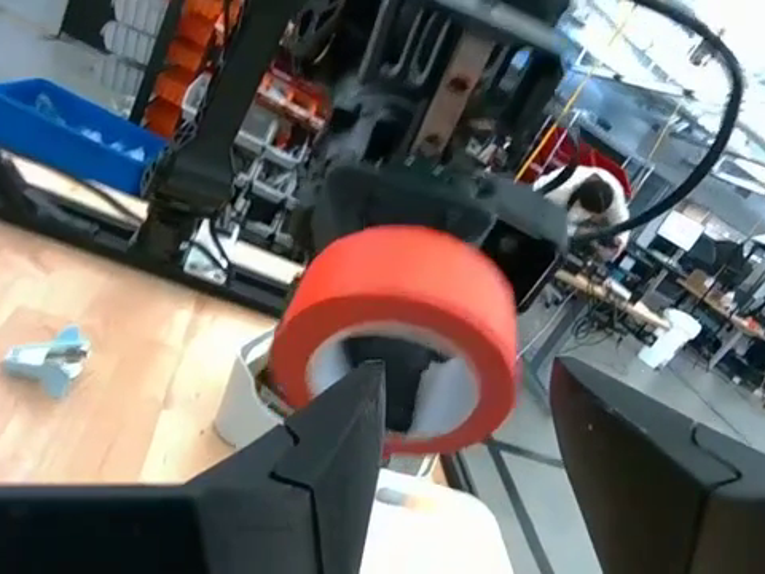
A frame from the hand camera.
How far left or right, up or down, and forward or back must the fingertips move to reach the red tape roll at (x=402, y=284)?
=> left: 1.4 centimetres / up: 1.3 centimetres / forward: 2.3 centimetres
